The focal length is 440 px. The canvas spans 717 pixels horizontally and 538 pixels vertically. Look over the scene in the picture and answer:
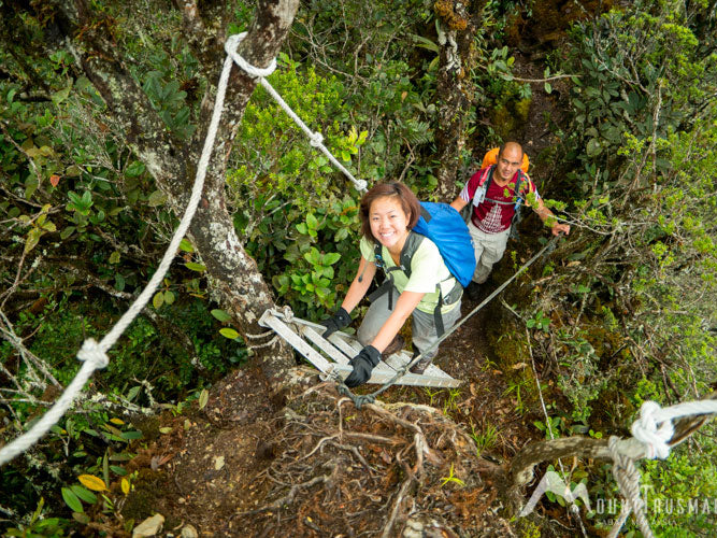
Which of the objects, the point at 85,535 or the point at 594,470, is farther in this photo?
the point at 594,470

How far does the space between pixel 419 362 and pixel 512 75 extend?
4.40m

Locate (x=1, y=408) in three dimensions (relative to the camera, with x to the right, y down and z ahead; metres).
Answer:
(-3.29, 1.28, 3.93)

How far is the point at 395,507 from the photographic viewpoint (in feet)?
8.00

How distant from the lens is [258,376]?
3544mm

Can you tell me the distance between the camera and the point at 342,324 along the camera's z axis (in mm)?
3667

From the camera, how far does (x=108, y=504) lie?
8.81 feet

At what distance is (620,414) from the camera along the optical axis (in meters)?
4.16

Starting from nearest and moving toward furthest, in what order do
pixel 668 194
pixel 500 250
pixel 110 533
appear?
pixel 110 533, pixel 668 194, pixel 500 250

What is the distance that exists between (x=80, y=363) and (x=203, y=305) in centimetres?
131

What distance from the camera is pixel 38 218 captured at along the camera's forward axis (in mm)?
3446

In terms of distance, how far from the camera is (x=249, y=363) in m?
3.63

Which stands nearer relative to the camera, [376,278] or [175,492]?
[175,492]

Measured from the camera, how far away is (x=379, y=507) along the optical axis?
255cm

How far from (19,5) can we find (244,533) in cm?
345

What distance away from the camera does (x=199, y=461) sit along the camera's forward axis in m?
2.94

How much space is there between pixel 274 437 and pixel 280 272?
202 centimetres

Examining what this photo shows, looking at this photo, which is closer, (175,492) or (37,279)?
(175,492)

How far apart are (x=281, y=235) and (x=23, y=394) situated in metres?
2.36

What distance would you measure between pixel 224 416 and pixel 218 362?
1433 mm

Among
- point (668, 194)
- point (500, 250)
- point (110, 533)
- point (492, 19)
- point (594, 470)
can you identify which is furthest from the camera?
point (492, 19)

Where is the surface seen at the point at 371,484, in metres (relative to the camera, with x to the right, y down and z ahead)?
(0.08, 1.30, 2.66)

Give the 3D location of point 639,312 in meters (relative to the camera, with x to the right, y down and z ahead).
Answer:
(2.63, 0.41, 4.25)
